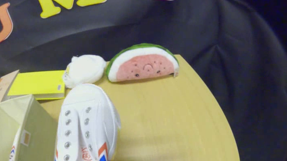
depth separation the wooden table seen at column 179, row 130 to the watermelon-slice plush seen at column 142, row 63 - 10.8 cm
camera-to-point at column 169, row 81 distance - 55.8 cm
measured depth of the point at column 58, row 80 - 48.1 cm
viewer distance to the point at column 171, row 143 - 33.3 cm
straight-line distance the watermelon-slice plush seen at column 142, row 63 to the wooden table seen at column 179, row 130 - 28.8 cm
